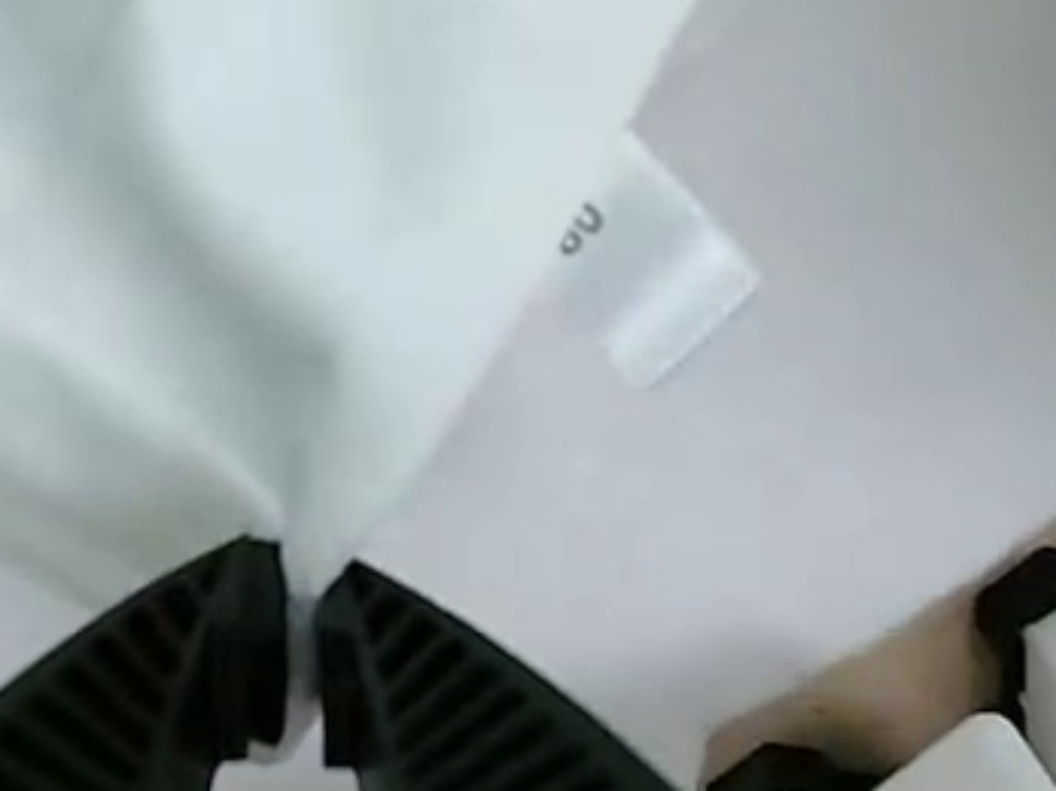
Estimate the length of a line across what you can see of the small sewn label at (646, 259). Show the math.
Real span ≈ 2.1 cm
Opposite edges: (584, 317), (702, 208)
Span in the image = sqrt((702 - 584)^2 + (317 - 208)^2) = 161 px
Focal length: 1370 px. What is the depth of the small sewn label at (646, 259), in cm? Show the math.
Depth = focal length * real span / span in the image = 1370 * 2.1 / 161 = 17.9 cm
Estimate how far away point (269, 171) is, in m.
0.160
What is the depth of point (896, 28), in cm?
17.0
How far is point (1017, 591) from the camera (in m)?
0.213
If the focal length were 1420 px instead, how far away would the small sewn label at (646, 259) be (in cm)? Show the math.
Depth = focal length * real span / span in the image = 1420 * 2.1 / 161 = 18.5 cm
